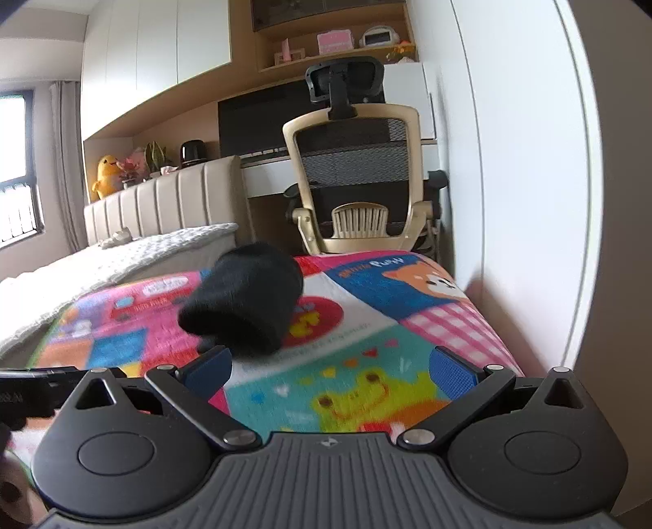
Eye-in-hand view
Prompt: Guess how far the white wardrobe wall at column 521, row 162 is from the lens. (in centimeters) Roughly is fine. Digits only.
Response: 30

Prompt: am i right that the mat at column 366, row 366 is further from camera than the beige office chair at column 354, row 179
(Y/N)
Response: N

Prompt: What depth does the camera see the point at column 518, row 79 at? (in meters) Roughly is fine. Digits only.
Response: 0.24

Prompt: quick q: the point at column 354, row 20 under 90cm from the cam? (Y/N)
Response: N

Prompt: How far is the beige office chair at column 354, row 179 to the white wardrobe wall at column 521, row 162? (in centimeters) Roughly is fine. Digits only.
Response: 75

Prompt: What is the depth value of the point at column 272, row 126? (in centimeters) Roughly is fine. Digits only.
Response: 158

